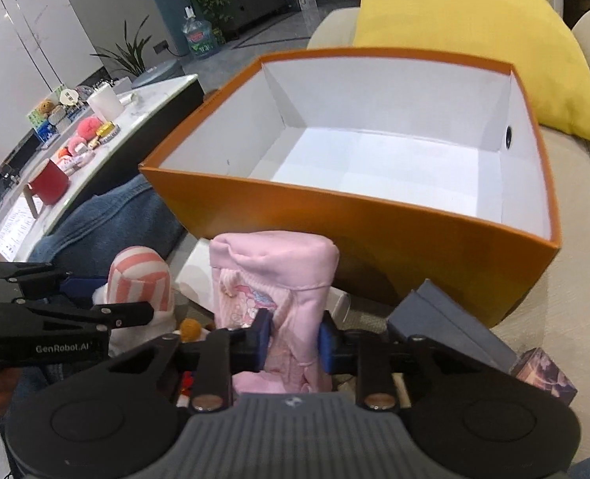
Question: How far is the surface at (x=189, y=190) from me, looking through this camera?
Answer: 8.0in

Question: How far is the surface at (x=415, y=31) from me, looking through this camera?
Answer: 12.8in

Question: How far is the surface at (x=212, y=398) from me, looking through this camera?
Answer: 2.2in

